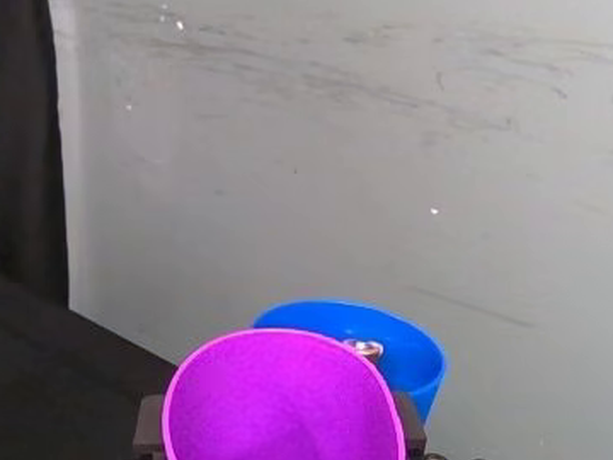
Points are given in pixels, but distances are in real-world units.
distance between the spot at (595, 316) and the spot at (356, 89) = 12 inches
lens-to-spot at (210, 278) distance = 34 inches
the spot at (26, 326) camera range = 20 inches
